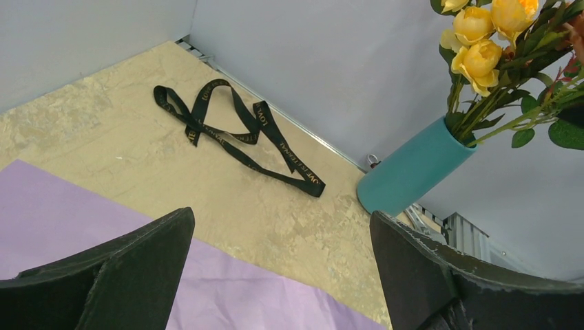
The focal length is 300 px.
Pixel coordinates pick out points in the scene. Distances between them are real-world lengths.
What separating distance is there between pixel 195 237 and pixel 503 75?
43.1 cm

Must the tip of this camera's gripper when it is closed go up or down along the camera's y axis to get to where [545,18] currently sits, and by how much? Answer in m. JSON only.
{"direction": "up", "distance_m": 0.173}

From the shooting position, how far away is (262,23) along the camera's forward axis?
0.59 meters

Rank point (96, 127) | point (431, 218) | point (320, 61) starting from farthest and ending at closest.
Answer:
point (431, 218) > point (320, 61) > point (96, 127)

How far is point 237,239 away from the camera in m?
0.42

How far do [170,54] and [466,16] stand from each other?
0.52 metres

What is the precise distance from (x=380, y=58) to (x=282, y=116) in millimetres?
225

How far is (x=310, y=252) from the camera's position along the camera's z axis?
1.527 ft

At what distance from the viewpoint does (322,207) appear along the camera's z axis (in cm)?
53.0

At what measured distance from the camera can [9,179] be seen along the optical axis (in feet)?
1.13

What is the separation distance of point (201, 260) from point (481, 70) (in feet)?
1.34

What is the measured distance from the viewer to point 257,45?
621 mm

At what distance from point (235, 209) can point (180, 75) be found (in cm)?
29.6

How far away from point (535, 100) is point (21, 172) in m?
0.61

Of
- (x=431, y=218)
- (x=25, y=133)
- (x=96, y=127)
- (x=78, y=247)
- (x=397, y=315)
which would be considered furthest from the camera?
(x=431, y=218)

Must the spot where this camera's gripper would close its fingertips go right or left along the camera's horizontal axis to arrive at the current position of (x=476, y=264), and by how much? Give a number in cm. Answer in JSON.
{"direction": "right", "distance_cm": 5.7}

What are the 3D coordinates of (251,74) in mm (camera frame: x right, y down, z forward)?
(-99, -207, 669)

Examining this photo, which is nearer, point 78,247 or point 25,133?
point 78,247

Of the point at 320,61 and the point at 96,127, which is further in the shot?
the point at 320,61

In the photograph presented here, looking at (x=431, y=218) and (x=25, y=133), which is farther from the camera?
(x=431, y=218)

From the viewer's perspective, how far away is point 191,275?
370mm

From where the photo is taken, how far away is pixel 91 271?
74 millimetres

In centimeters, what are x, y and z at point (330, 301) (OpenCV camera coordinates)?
(4.7, 18.6, 40.7)

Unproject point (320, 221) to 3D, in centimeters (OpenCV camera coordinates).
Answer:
(4.3, 9.4, 51.1)

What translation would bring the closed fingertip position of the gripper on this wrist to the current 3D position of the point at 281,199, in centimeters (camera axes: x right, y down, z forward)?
(-1.7, 3.1, 35.4)

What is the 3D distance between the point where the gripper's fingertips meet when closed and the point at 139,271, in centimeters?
6.9

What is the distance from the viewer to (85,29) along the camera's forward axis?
1.381 feet
